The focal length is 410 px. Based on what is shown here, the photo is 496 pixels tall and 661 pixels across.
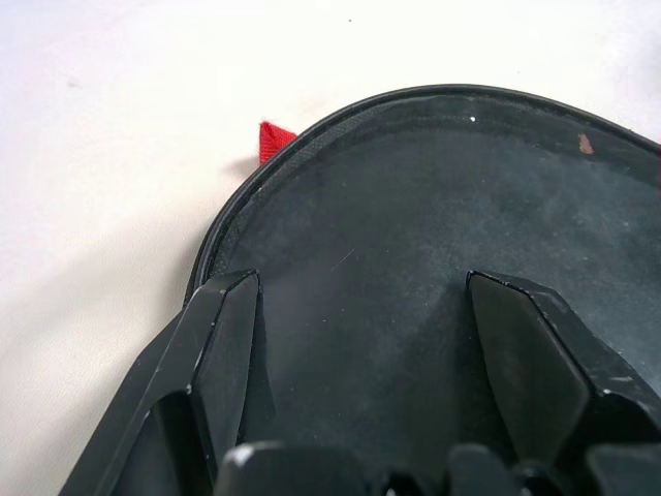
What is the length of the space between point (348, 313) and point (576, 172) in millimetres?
94

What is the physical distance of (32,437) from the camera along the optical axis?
0.091 m

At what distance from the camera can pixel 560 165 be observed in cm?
13.5

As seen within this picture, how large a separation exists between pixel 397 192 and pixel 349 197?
0.049 ft

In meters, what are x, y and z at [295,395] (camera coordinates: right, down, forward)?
(-0.008, 0.033, 0.093)

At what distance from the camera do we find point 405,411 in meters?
0.092

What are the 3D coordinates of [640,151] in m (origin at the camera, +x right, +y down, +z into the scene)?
(0.107, -0.034, 0.138)

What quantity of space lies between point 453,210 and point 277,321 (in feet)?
0.205

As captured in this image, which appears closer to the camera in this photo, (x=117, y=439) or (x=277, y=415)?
(x=117, y=439)

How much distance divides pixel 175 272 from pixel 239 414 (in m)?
0.054

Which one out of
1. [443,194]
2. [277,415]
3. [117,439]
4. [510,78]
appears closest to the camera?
[117,439]

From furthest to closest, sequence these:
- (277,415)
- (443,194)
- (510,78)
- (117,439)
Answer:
1. (510,78)
2. (443,194)
3. (277,415)
4. (117,439)

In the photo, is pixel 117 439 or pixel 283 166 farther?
pixel 283 166

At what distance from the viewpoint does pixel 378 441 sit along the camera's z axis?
0.089m

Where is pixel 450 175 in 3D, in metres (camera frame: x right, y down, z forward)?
(0.038, -0.024, 0.129)

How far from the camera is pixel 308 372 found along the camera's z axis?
0.096m

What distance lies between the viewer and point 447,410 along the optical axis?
93mm

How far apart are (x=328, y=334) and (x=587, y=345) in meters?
0.055

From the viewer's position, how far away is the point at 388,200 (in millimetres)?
122

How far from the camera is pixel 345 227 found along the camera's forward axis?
4.59 inches

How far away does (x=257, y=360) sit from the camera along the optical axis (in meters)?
0.097

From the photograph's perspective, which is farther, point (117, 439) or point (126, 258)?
point (126, 258)

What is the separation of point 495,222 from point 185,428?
0.101 metres
